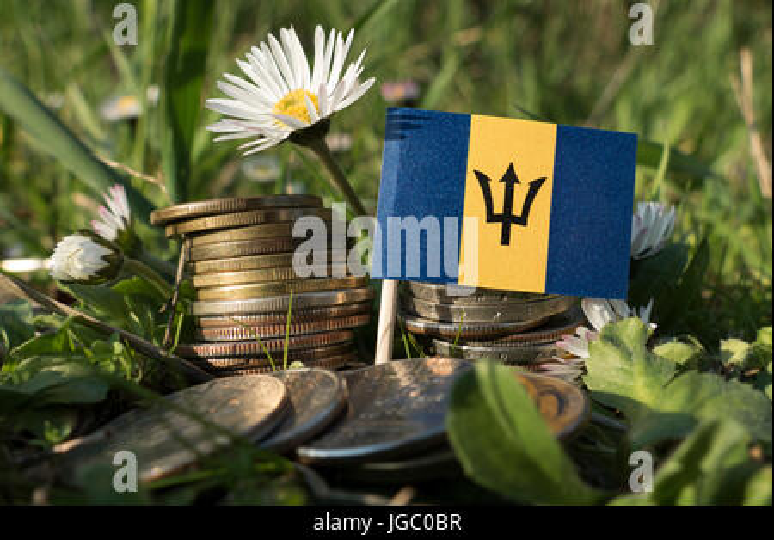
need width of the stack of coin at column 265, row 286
26 mm.
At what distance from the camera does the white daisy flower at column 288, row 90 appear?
151 mm.
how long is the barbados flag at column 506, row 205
33 mm.
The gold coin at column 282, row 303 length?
24 mm.
